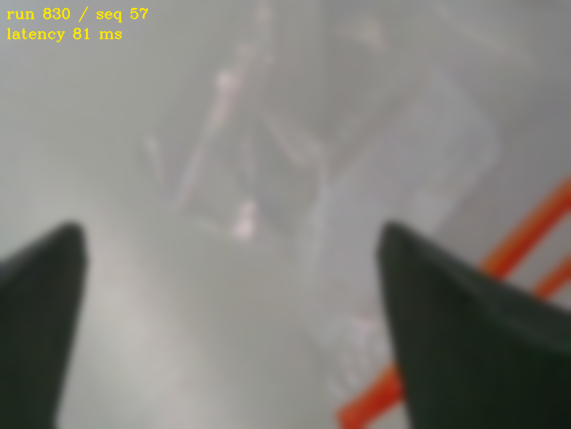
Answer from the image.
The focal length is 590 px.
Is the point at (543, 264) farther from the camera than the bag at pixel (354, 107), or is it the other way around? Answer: the point at (543, 264)
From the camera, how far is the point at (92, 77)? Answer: about 44.8 cm
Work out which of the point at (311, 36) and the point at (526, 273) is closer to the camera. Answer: the point at (526, 273)
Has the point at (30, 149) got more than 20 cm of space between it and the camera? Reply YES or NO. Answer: YES
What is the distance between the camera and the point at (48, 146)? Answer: about 44.7 cm
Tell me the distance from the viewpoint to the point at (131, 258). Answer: about 41.1 cm
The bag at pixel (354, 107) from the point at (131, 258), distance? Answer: about 20.4 cm
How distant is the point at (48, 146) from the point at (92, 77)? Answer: about 6.5 cm
